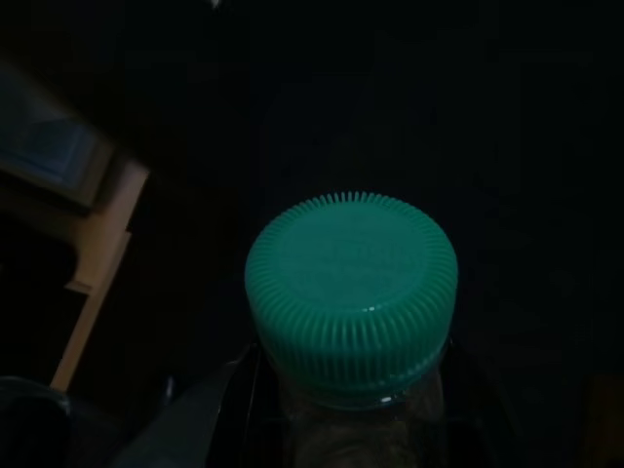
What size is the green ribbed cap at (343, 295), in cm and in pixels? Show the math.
Real span ≈ 3.6 cm
Edge pixels: (248, 295), (454, 295)
Apparent span = 454 - 248 = 206 px
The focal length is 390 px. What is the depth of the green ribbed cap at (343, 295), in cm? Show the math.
Depth = focal length · real span / apparent span = 390 · 3.6 / 206 = 6.8 cm
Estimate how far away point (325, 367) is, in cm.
6.0
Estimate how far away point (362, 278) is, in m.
0.064
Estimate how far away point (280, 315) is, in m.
0.062
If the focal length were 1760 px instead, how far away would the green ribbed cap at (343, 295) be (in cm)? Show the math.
Depth = focal length · real span / apparent span = 1760 · 3.6 / 206 = 30.8 cm
